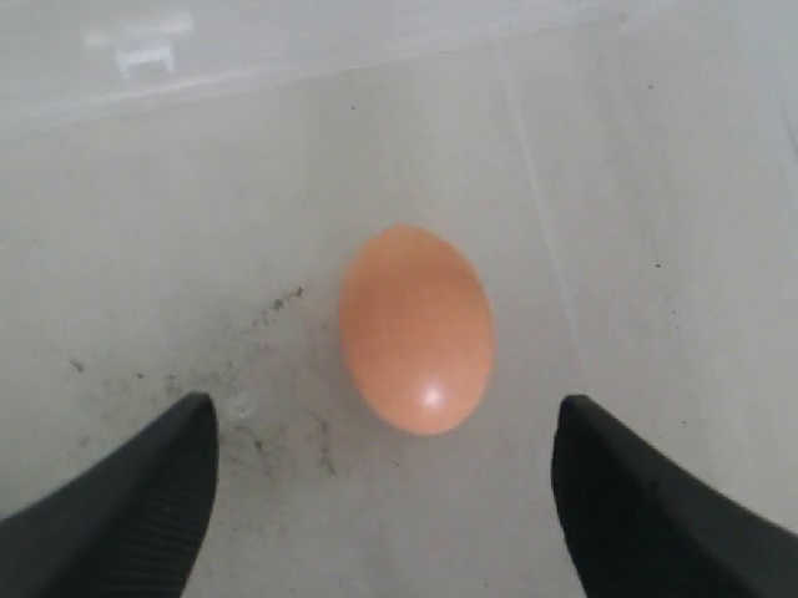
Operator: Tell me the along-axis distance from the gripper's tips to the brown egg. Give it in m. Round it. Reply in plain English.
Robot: Roughly 0.04 m.
